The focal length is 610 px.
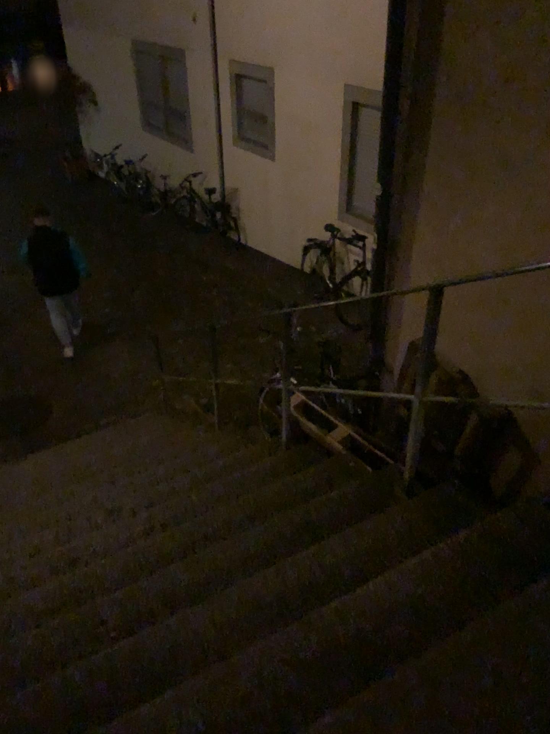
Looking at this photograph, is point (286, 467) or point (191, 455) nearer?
point (286, 467)

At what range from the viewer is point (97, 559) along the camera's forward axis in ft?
8.49

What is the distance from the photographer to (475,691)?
1.28 metres

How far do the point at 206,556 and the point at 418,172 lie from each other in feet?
8.62

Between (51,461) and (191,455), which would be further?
(51,461)

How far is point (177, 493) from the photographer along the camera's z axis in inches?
123

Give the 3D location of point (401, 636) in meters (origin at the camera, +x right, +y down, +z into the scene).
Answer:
(0.32, 0.69, 1.53)

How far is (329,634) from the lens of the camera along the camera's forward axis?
154cm

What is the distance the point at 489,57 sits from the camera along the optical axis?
310 centimetres

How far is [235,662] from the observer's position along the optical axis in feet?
4.96

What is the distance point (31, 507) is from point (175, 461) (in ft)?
2.84

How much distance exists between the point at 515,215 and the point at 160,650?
107 inches

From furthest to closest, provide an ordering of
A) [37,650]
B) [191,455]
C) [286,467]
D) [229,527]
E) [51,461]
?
[51,461] → [191,455] → [286,467] → [229,527] → [37,650]

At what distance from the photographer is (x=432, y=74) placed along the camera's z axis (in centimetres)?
344

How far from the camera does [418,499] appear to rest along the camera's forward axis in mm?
2219

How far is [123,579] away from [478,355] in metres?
2.49

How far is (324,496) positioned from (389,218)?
2036mm

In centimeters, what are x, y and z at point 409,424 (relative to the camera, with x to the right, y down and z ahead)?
(49, 24, 221)

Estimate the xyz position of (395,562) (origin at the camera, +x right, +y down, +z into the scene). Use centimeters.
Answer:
(38, 63, 191)

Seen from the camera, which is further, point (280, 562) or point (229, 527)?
point (229, 527)

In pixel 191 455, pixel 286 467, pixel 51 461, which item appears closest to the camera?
pixel 286 467

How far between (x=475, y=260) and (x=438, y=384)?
895 millimetres

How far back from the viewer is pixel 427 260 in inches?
154
